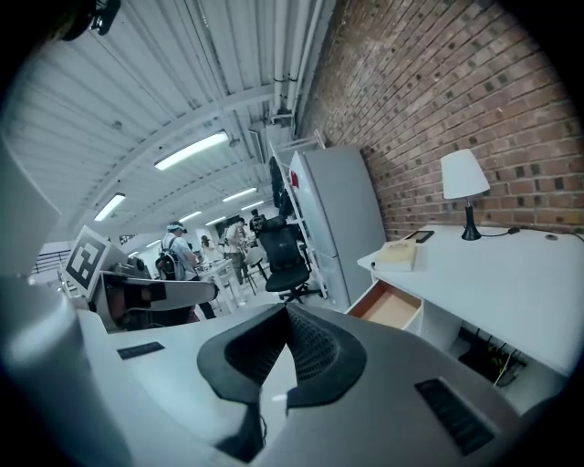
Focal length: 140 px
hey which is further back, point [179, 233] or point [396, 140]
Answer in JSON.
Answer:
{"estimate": "point [179, 233]"}
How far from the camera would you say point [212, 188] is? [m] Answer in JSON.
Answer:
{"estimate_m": 3.73}
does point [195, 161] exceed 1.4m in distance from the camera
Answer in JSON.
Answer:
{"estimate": true}
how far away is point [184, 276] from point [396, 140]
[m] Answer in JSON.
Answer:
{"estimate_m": 2.36}
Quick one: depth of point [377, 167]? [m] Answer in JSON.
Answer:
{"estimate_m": 0.97}
